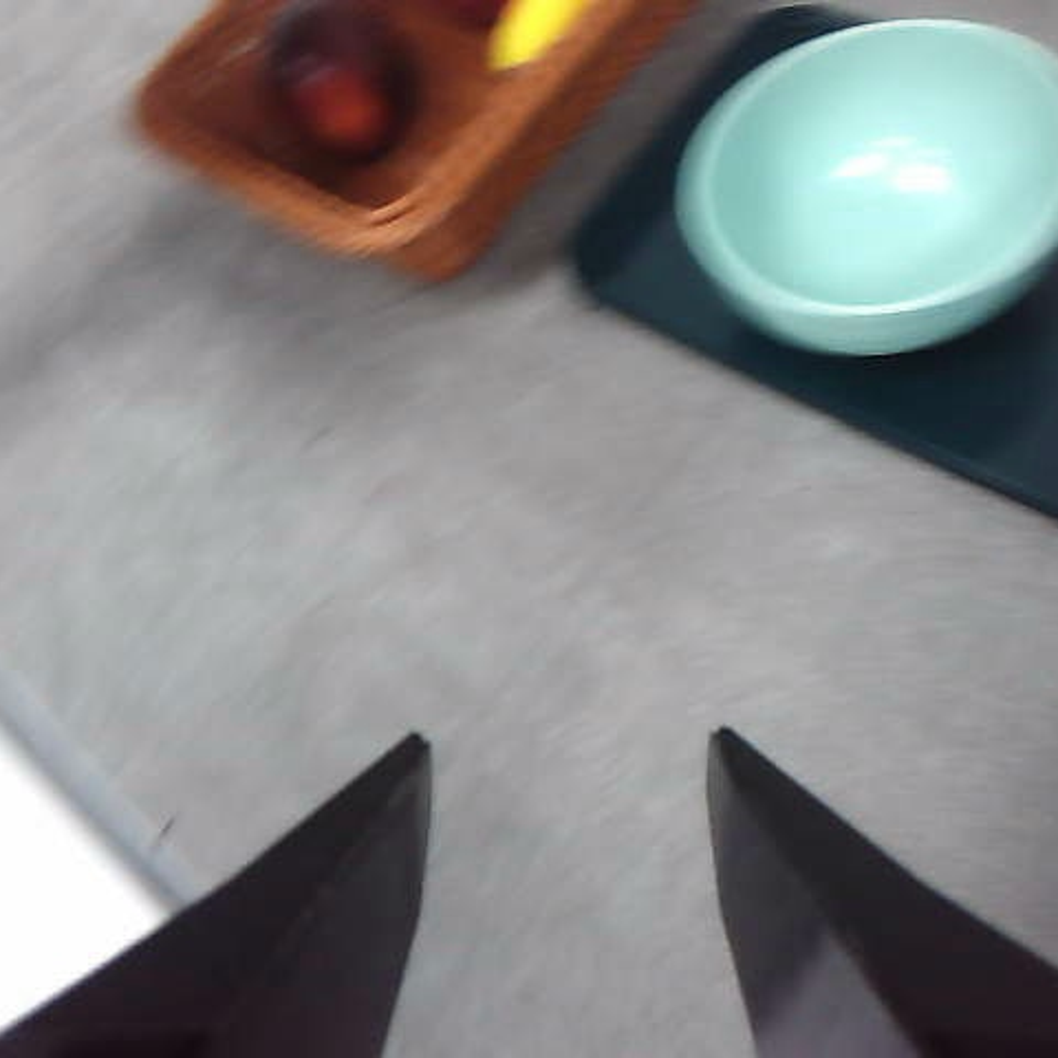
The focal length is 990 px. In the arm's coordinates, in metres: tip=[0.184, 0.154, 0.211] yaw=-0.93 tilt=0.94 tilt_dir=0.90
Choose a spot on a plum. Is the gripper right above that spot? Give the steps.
Plum: at (338, 91)
Going straight down, the gripper lands at: (785, 958)
Offset right in the picture ≈ -0.144 m
Offset up in the picture ≈ 0.338 m
Picture right, in the arm's axes = (cos(yaw), sin(yaw)) = (cos(-0.93), sin(-0.93)) = (0.598, -0.802)
Picture up, in the arm's axes = (-sin(yaw), cos(yaw)) = (0.802, 0.598)
Move = offset right × picture right + offset up × picture up = -0.144 × (0.598, -0.802) + 0.338 × (0.802, 0.598) = (0.185, 0.318) m
Target = tip + move = (0.184, 0.154) + (0.185, 0.318) = (0.369, 0.472) m
Distance to move = √(0.185² + 0.318²) = 0.368 m
Lined up (within 0.02 m)? 0.368 ≥ 0.02, so no
